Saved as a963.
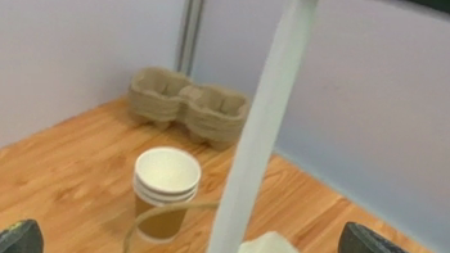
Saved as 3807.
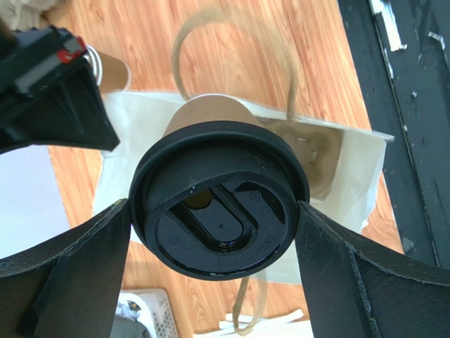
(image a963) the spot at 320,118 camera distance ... 1013 millimeters.
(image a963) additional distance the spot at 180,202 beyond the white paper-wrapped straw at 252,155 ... 558 millimeters.
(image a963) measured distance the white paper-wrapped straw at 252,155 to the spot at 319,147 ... 877 millimeters.
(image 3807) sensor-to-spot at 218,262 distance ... 148 millimeters.
